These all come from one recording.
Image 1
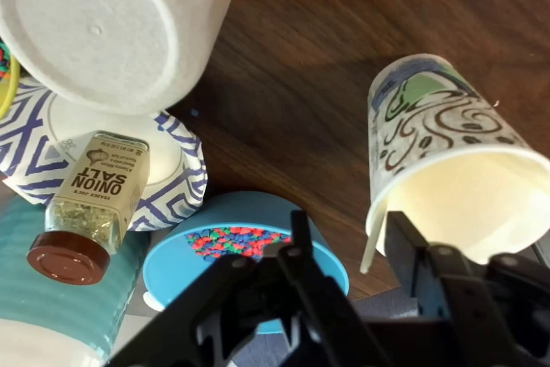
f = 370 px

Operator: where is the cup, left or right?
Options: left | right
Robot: right
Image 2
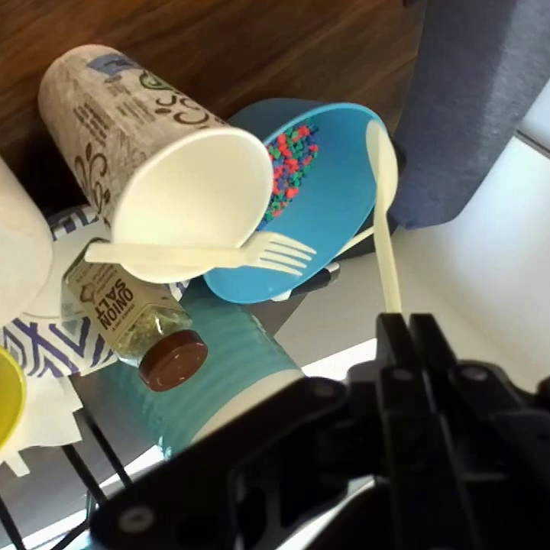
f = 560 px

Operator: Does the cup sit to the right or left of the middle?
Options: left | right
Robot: left
